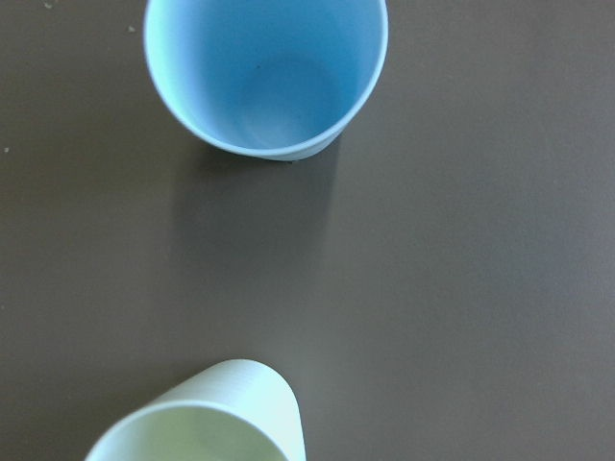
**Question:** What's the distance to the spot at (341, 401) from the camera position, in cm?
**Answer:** 21.8 centimeters

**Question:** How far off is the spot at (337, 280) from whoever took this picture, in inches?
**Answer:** 8.6 inches

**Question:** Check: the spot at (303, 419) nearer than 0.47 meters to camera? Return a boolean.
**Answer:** true

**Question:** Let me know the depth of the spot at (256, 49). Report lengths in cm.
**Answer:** 21.2 centimeters

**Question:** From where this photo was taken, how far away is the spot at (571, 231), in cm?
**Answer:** 21.2 centimeters

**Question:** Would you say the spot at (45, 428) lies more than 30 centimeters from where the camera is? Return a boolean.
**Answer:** false

